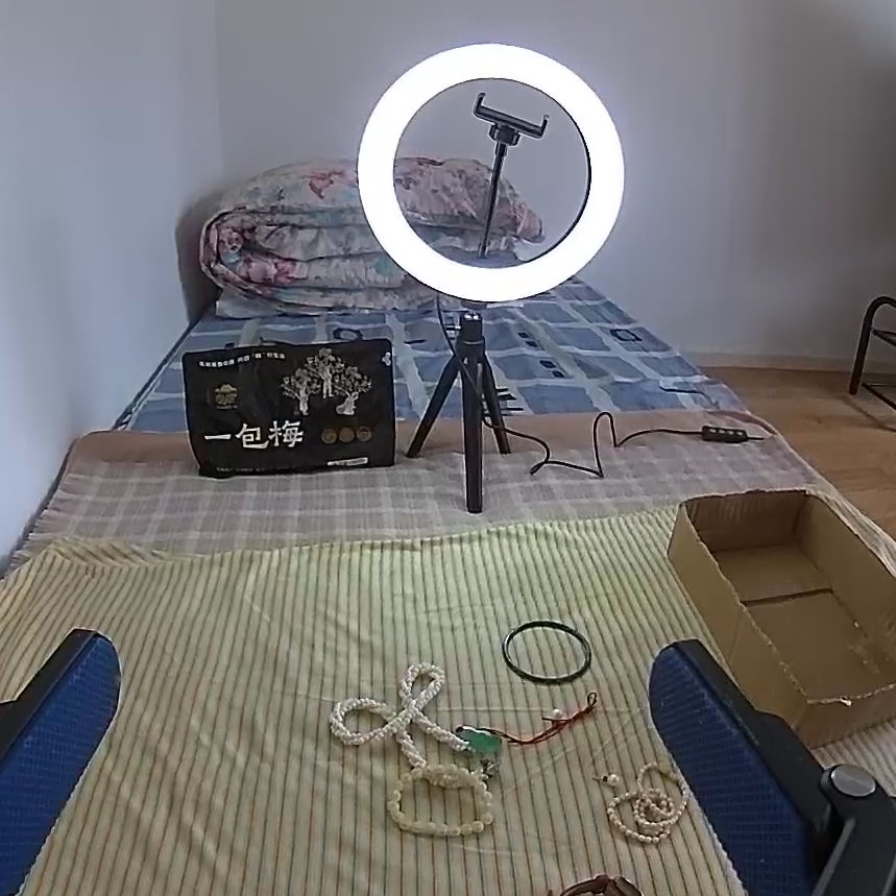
(1) Suppose a robot drags the striped yellow cloth seen at (x=220, y=893) a little to the left. Relative to the image, is that away from the centre or toward the centre?
Solution: Away from the centre
(2) If air were blown at the striped yellow cloth seen at (x=220, y=893) from the outside inward toward the photo's middle, which way would the striped yellow cloth seen at (x=220, y=893) be pushed, left or right?
Solution: Right
